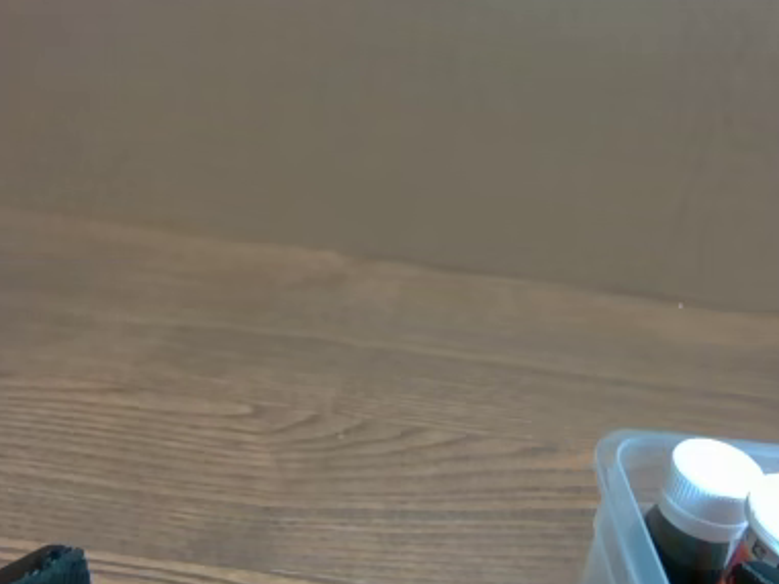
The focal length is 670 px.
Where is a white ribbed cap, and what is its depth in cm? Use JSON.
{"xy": [712, 480], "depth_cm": 20.9}
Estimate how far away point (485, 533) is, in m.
0.334
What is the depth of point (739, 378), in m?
0.514
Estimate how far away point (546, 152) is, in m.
0.565
